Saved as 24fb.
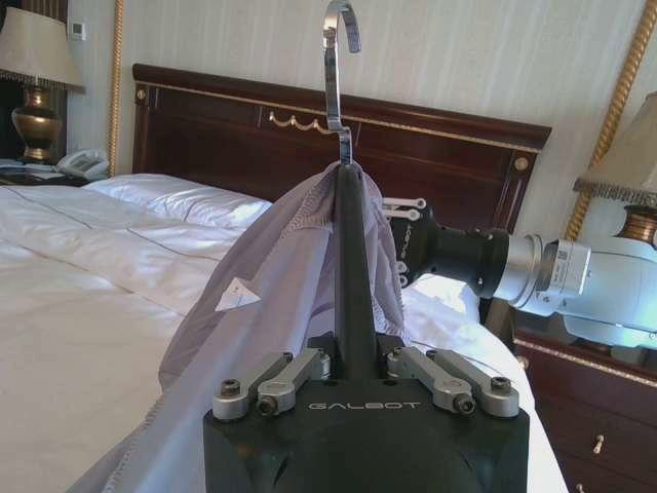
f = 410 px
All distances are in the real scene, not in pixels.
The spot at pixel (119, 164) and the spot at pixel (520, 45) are 7 ft apart.
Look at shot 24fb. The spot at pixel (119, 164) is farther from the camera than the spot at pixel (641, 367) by 4 ft.
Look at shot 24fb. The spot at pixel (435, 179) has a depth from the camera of 5 ft.
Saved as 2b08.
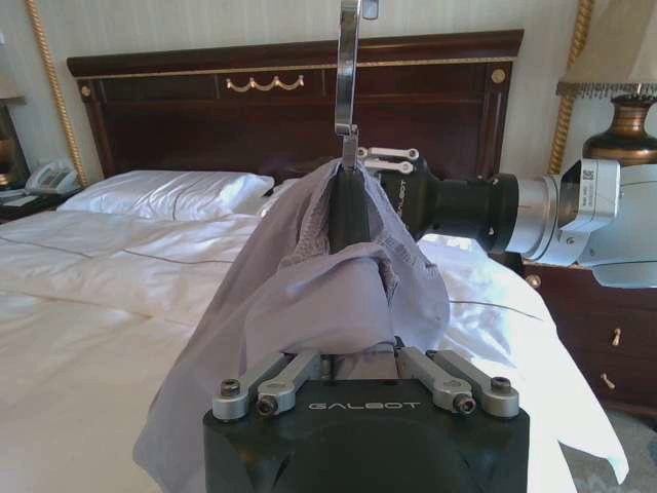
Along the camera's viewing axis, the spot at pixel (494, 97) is 5 ft out.
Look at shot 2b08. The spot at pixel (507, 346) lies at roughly 2 ft from the camera.
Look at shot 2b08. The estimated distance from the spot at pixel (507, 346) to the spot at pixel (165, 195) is 5 ft.
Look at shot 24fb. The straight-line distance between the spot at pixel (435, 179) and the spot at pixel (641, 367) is 3 ft.
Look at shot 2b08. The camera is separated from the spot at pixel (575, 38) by 4 ft.
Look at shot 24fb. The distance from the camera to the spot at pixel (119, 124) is 7 ft.
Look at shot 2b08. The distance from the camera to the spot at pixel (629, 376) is 4 ft.
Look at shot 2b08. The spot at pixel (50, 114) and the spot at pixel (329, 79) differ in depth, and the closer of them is the spot at pixel (329, 79).
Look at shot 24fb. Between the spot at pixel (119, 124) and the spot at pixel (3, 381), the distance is 7 ft.
